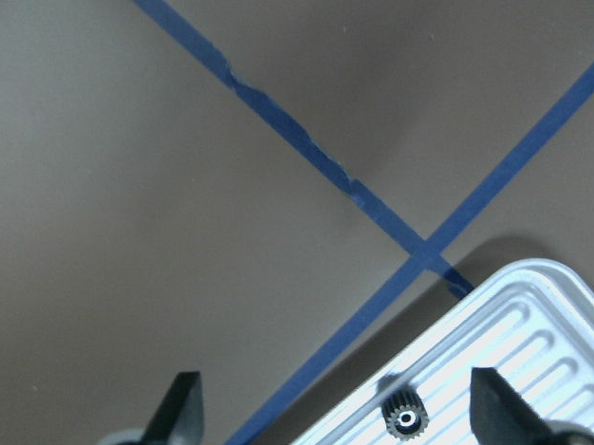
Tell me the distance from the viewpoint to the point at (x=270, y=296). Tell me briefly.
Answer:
Around 22.4 centimetres.
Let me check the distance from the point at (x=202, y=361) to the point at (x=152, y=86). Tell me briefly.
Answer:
Roughly 14.1 centimetres in a straight line.
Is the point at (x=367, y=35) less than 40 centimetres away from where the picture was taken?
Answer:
yep
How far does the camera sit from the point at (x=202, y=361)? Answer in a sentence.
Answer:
I'd estimate 23.1 centimetres.
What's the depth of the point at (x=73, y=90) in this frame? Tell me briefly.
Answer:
Roughly 21.3 centimetres.
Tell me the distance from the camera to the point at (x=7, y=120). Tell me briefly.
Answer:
Depth: 21.7 centimetres.
